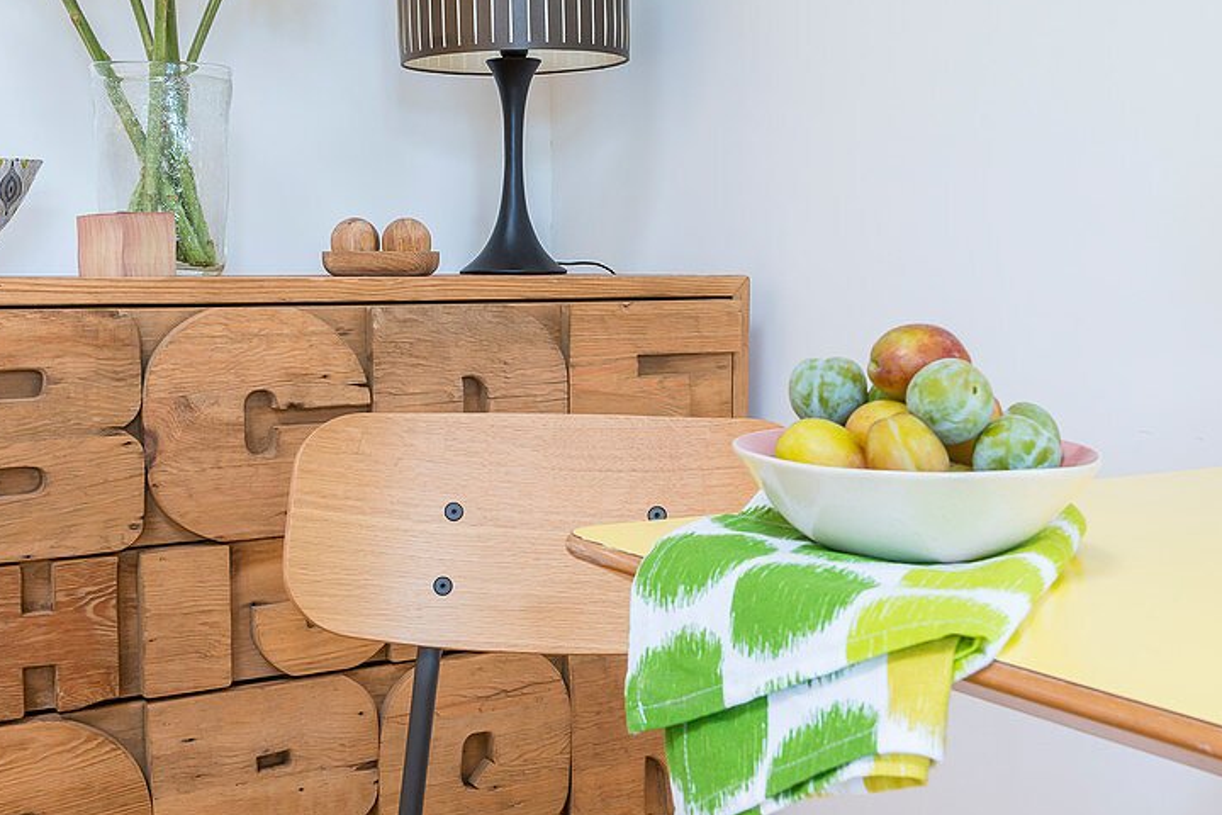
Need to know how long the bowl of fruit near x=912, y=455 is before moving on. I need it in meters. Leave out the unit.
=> 0.2
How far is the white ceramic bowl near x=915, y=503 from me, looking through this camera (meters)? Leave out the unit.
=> 1.3
